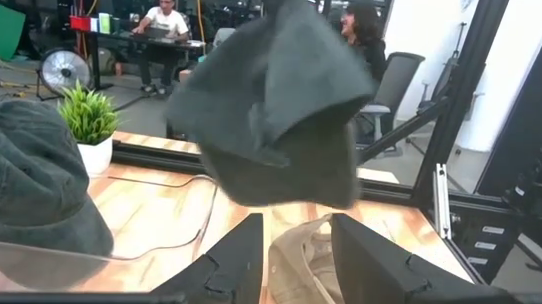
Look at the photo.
(1) Tell me if the fabric at x=18, y=176 is further right than the fingers.
Solution: no
(2) Compute the distance along the gripper's forward axis from the finger tips to the fabric at x=18, y=176. I need it in m.
Solution: roughly 0.195 m
(3) What 3D move, in the hand's own frame, puts the fingertips on the tan hat, in m?
Solution: right 0.027 m, then down 0.189 m, then forward 0.215 m
